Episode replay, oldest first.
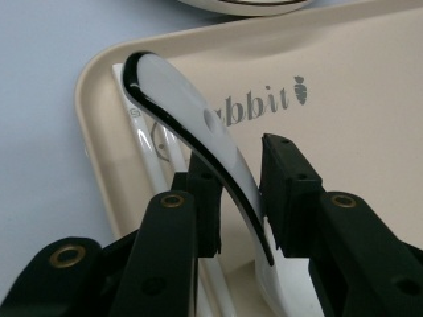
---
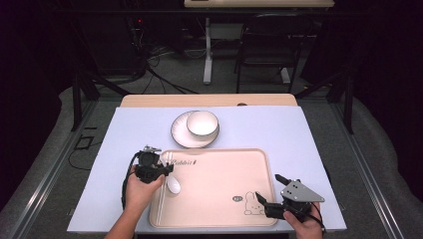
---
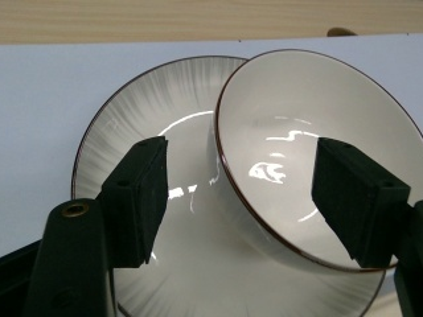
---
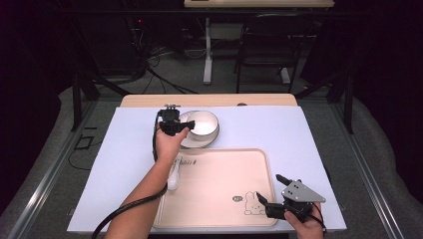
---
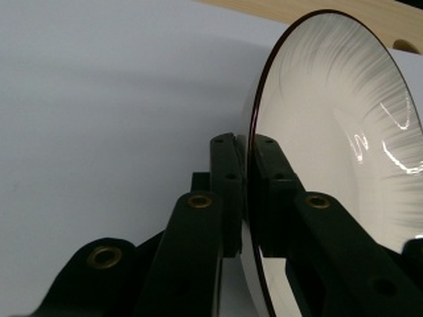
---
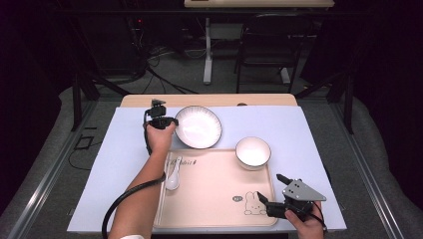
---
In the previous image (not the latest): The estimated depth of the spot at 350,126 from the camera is 19.8 centimeters.
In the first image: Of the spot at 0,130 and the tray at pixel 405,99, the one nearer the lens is the spot at 0,130.
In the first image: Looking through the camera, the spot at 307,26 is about 18.8 centimeters away.
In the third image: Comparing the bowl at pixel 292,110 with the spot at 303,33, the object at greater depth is the spot at 303,33.
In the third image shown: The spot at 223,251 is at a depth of 16.5 centimeters.
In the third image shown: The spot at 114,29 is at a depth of 27.0 centimeters.
